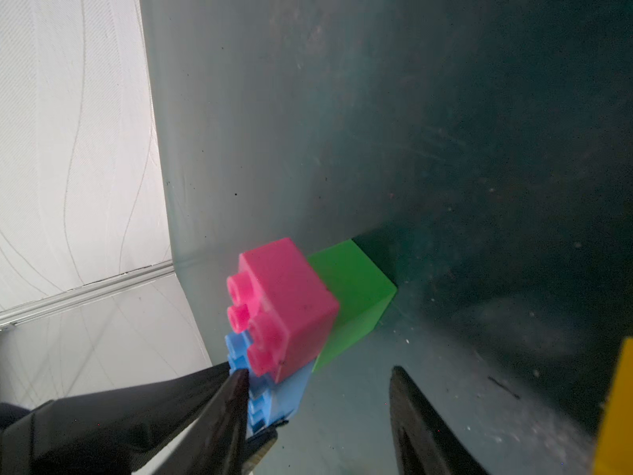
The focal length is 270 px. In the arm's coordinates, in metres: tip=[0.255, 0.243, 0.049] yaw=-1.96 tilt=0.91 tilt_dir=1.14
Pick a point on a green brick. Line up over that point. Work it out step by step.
Green brick: pixel (355, 295)
Where the gripper would land: (392, 327)
Error right in the picture ≈ -0.008 m
Error up in the picture ≈ 0.019 m
Picture right, in the arm's axes = (cos(yaw), sin(yaw)) = (cos(-1.96), sin(-1.96)) = (-0.379, -0.925)
Picture up, in the arm's axes = (-sin(yaw), cos(yaw)) = (0.925, -0.379)
Move = error right × picture right + error up × picture up = -0.008 × (-0.379, -0.925) + 0.019 × (0.925, -0.379) = (0.021, 0.000) m
New position = tip + move = (0.255, 0.243) + (0.021, 0.000) = (0.276, 0.243) m
Distance to move = √(0.021² + 0.000²) = 0.021 m
Lined up to begin with (within 0.02 m)? 0.021 ≥ 0.02, so no
